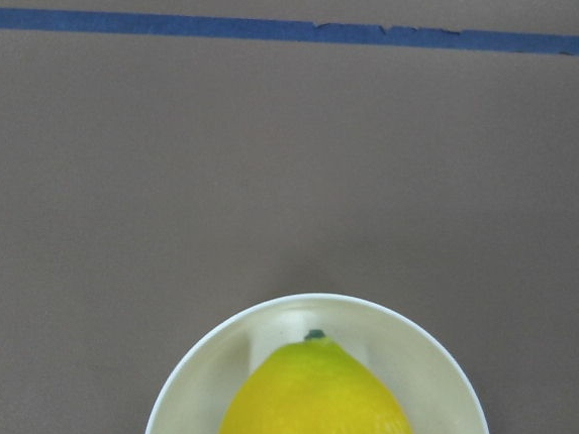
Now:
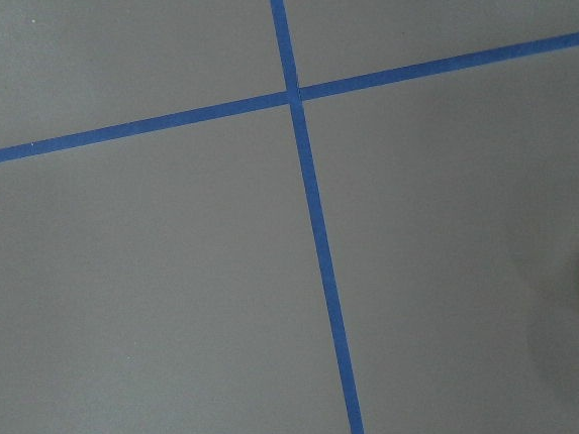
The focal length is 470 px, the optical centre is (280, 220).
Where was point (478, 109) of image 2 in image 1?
[74, 97]
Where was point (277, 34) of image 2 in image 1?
out of view
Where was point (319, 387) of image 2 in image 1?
out of view
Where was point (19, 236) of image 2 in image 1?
out of view
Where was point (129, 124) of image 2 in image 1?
out of view
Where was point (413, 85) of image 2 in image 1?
out of view
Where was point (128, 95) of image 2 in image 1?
out of view
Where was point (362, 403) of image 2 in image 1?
out of view
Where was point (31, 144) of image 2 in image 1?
out of view
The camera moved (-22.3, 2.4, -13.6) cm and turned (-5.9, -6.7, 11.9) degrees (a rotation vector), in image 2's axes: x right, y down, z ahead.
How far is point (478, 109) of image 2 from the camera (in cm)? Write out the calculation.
In image 1: (74, 97)
Lens distortion: small
With the camera's turn undone = (74, 97) rotated by (5.9, 6.7, -11.9) degrees = (107, 90)
Shift in x = 107 − 478 = -371 px
Pixels from centre = 107 − 280 = -173 px
Depth = (focal length × move right − pixels from centre × move ahead) / shift = (470 × (-22.3) − (-173) × (-13.6)) / (-371) = (-10481 − 2352.8) / (-371) = -12833.8 / (-371) = 34.6 cm
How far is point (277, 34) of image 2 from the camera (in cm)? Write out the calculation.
In image 1: out of view, so can't triangulate
Depth by eye ≈ 35.0 cm
